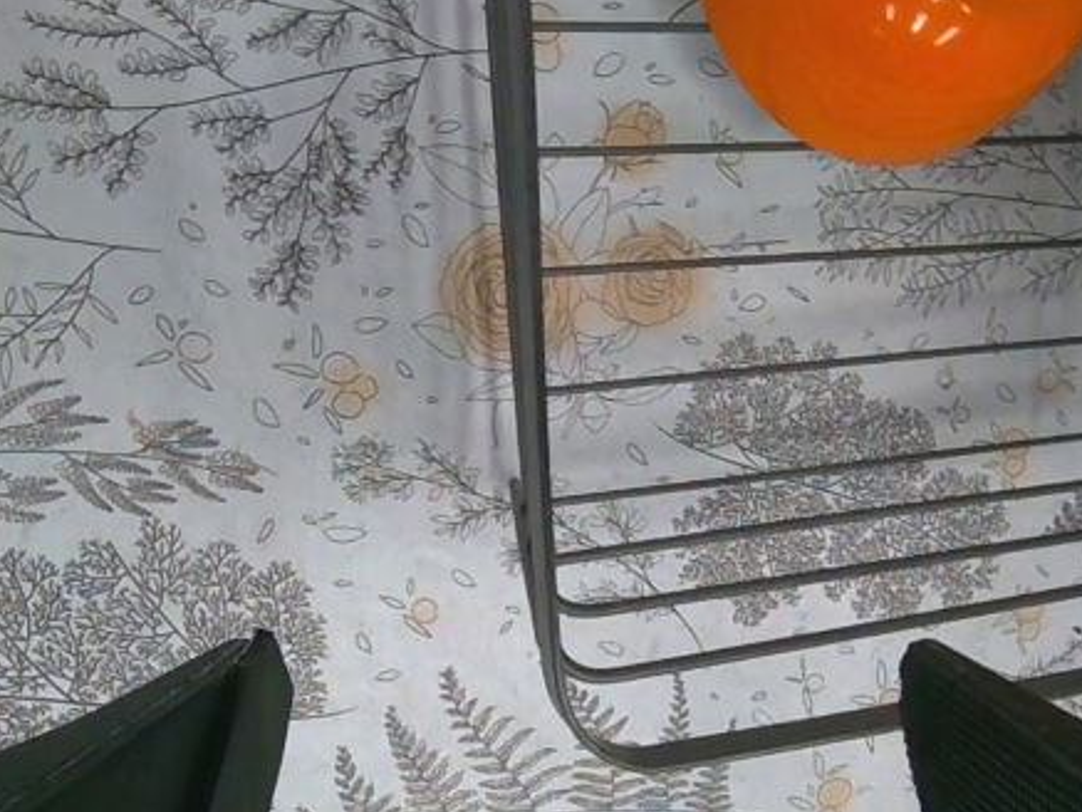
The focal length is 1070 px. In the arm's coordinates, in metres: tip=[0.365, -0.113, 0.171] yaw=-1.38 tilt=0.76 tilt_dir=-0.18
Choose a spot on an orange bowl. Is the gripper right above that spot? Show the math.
Orange bowl: at (900, 21)
Spot straight below the gripper: (409, 489)
Offset right in the picture ≈ 0.105 m
Offset up in the picture ≈ 0.115 m
Picture right, in the arm's axes = (cos(yaw), sin(yaw)) = (cos(-1.38), sin(-1.38)) = (0.190, -0.982)
Picture up, in the arm's axes = (-sin(yaw), cos(yaw)) = (0.982, 0.190)
Move = offset right · picture right + offset up · picture up = 0.105 · (0.190, -0.982) + 0.115 · (0.982, 0.190) = (0.133, -0.081) m
New position = tip + move = (0.365, -0.113) + (0.133, -0.081) = (0.498, -0.194) m
Distance to move = √(0.133² + (-0.081)²) = 0.156 m
Lined up (within 0.02 m)? 0.156 ≥ 0.02, so no
